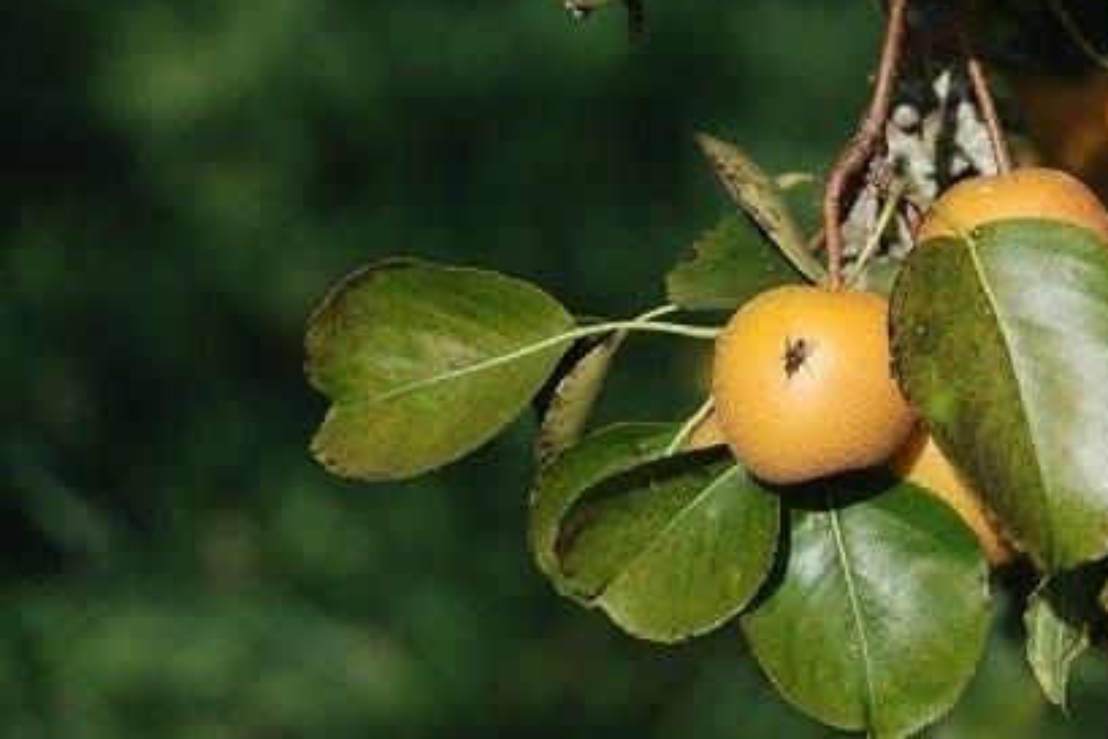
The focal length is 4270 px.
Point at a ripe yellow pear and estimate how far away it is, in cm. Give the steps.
Location: (1019, 204)
Opposite edges: (933, 204), (1103, 204)
Size in the image = 1103 - 933 = 170 px
Physical size ~ 3.5 cm
Distance = focal length * physical size / size in the image = 4270 * 3.5 / 170 = 87.9 cm
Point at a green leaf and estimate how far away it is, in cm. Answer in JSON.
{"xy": [1044, 380], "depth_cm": 84.4}
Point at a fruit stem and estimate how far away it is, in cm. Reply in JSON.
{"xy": [865, 128], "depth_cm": 88.3}
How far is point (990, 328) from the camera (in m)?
0.851
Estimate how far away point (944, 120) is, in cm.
100.2
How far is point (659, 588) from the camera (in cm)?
88.5
